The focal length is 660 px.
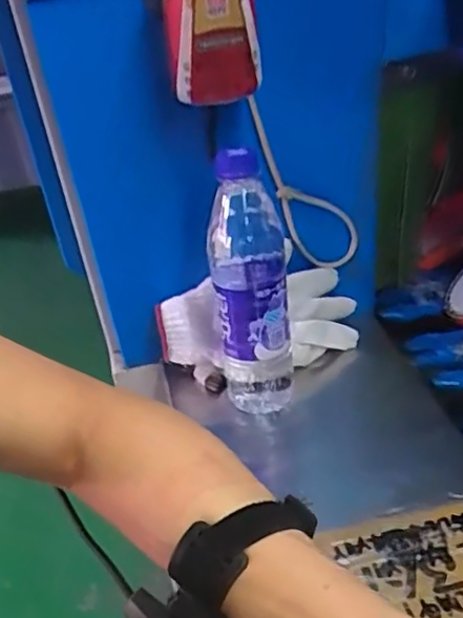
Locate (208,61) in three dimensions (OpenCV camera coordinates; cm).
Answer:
(-1.7, -17.1, 51.9)

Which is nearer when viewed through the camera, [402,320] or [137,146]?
[137,146]

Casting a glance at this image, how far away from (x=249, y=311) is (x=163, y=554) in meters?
0.274

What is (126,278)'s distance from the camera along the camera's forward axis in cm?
68.8

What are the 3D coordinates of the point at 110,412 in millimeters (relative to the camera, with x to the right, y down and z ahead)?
(-66, 58, 355)

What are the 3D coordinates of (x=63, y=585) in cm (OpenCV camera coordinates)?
(-34.0, 55.9, 125.6)

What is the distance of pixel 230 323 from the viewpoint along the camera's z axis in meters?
0.574

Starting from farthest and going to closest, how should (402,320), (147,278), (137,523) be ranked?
(402,320)
(147,278)
(137,523)

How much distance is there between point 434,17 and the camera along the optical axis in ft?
2.019

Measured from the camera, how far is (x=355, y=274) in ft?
2.289

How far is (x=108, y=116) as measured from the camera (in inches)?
24.70

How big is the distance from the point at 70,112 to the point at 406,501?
449 millimetres

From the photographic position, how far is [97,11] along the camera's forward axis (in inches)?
22.87

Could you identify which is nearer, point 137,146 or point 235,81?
point 235,81

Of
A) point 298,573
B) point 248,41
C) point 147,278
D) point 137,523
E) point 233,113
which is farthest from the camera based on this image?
point 147,278

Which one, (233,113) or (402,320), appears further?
(402,320)

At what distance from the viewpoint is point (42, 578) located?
1263 mm

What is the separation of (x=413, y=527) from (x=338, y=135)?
429mm

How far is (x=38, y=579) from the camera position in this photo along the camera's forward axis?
126.1 cm

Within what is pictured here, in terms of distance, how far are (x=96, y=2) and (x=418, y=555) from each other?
489mm

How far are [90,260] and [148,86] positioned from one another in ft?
0.558

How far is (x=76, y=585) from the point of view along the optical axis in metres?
1.259

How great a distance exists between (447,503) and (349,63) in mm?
410
